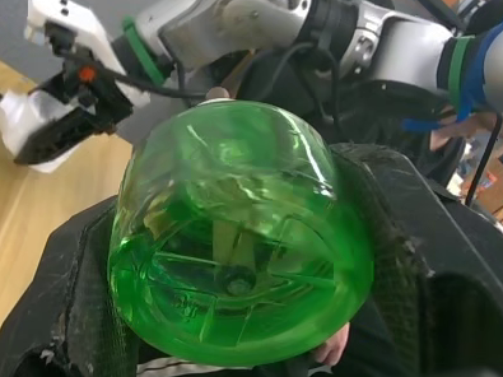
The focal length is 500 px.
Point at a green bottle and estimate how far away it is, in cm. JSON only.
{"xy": [240, 251], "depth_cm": 7.6}
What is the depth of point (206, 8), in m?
0.36
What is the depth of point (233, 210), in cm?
7.3
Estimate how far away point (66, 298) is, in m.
0.07
